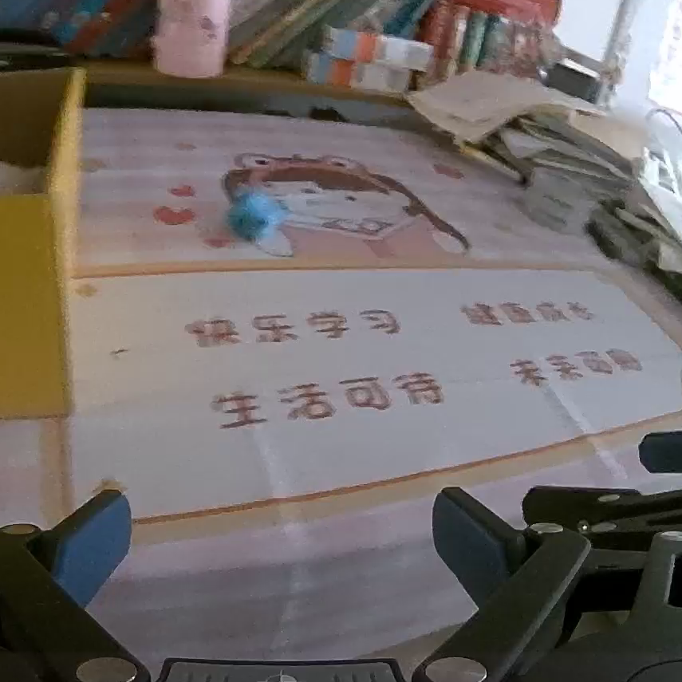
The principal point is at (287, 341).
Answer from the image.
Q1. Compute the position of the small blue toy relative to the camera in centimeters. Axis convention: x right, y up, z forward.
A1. (-2.1, 10.2, 43.2)

